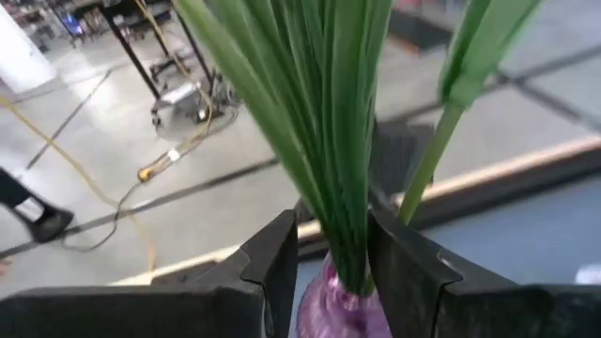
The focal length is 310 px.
**Question:** From the camera's viewpoint, is the spot at (x=550, y=118) closer in than the spot at (x=317, y=91)?
(a) Yes
(b) No
**Answer:** b

**Question:** how far the spot at (x=467, y=276) from the spot at (x=473, y=127)
(a) 7.49m
(b) 3.69m
(c) 0.89m
(d) 1.82m
**Answer:** d

**Question:** Distance of the spot at (x=547, y=32) from the lens?
(a) 2.14m
(b) 1.09m
**Answer:** a

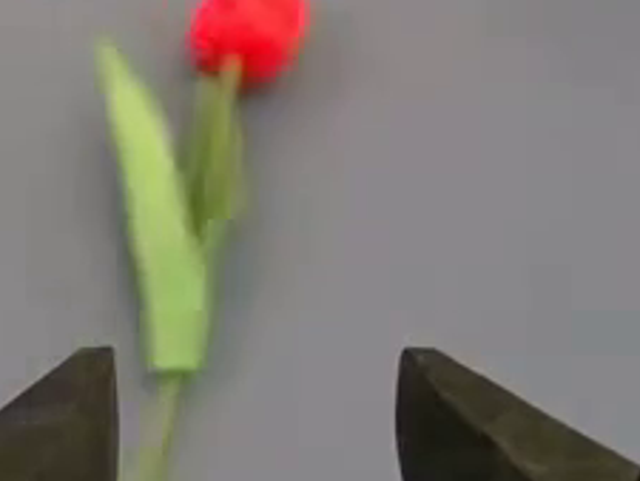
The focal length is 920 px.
**Question:** From the camera's viewpoint, is the spot at (x=615, y=146) closer in than the spot at (x=376, y=314)?
(a) No
(b) Yes
**Answer:** a

**Question:** how far the spot at (x=166, y=448) from the spot at (x=615, y=146)
(a) 0.33m
(b) 0.17m
(c) 1.25m
(d) 0.64m
**Answer:** b

**Question:** Distance of the spot at (x=598, y=422) from the lens?
(a) 0.11m
(b) 0.02m
(c) 0.05m
(d) 0.24m
**Answer:** d

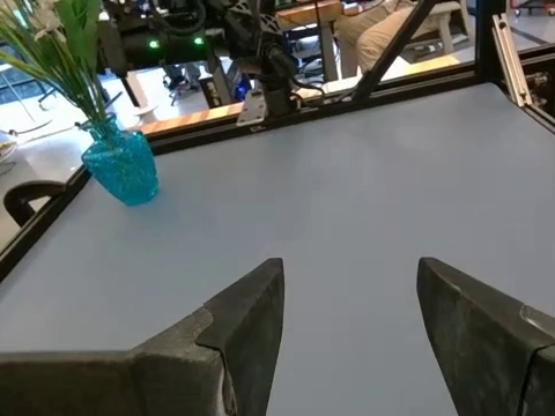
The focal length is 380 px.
**Question:** From the camera's viewpoint, is the spot at (x=362, y=183) closer in than the spot at (x=137, y=118)?
(a) Yes
(b) No
**Answer:** a

**Question:** how far the spot at (x=54, y=244) from the spot at (x=409, y=319)
(a) 0.26m
(b) 0.49m
(c) 0.92m
**Answer:** b

**Question:** Distance of the spot at (x=126, y=46) from the lens?
(a) 0.20m
(b) 0.31m
(c) 0.49m
(d) 0.78m
**Answer:** c

